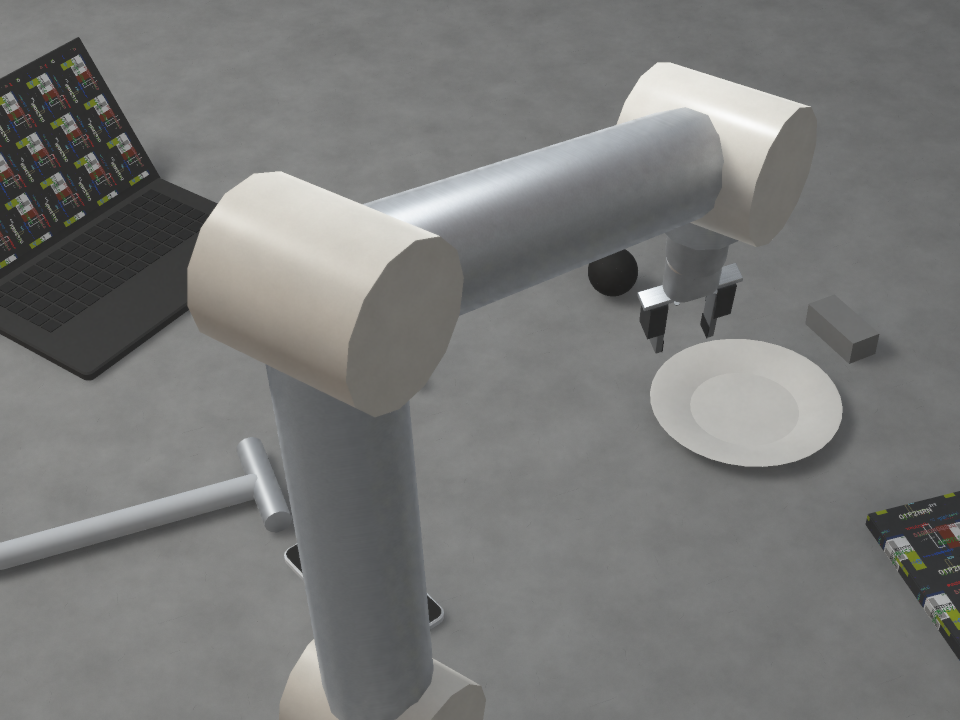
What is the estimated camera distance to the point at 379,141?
1929mm

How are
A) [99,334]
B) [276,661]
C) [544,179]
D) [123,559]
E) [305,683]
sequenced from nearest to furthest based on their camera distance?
[544,179]
[305,683]
[276,661]
[123,559]
[99,334]

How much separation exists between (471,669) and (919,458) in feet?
1.682

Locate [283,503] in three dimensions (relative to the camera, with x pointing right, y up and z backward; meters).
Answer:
(-0.187, -0.137, -1.401)

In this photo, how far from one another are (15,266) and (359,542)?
951 mm

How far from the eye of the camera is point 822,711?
4.061 ft

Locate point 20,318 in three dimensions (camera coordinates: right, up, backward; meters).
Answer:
(-0.512, 0.046, -1.639)

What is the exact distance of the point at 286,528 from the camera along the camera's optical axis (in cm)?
140.7

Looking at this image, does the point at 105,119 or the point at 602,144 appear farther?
the point at 105,119

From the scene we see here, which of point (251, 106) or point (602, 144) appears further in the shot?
point (251, 106)

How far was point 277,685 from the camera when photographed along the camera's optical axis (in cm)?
126.7

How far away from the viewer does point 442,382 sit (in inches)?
61.56

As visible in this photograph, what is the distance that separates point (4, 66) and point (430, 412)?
38.14 inches

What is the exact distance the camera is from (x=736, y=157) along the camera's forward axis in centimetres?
101.3

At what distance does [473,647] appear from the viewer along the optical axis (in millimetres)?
1295

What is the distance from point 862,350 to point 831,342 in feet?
0.118

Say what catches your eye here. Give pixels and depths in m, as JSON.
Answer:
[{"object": "plate", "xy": [746, 402], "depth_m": 1.526}, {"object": "block", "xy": [842, 329], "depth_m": 1.575}]

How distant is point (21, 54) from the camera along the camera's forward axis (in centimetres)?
212.2
